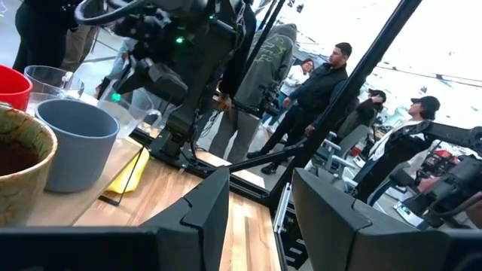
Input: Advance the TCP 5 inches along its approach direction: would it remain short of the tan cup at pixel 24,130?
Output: No.
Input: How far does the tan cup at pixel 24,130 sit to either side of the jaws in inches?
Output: 8.0 to the left
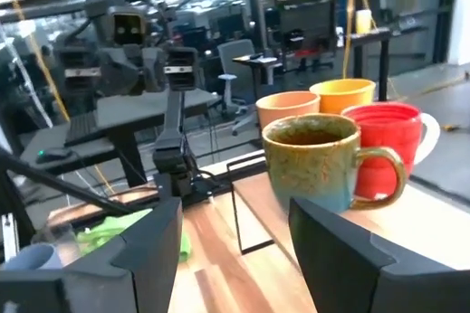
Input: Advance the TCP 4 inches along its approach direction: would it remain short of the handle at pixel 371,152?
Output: Yes.
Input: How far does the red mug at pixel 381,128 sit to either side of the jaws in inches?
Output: 7.0 to the right
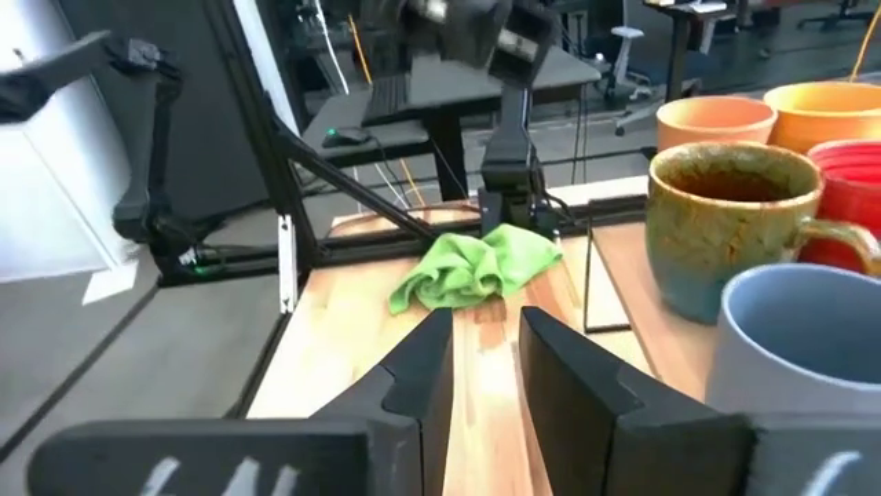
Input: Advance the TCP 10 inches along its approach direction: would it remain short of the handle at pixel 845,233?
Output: No.
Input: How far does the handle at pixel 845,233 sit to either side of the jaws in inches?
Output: 8.4 to the right
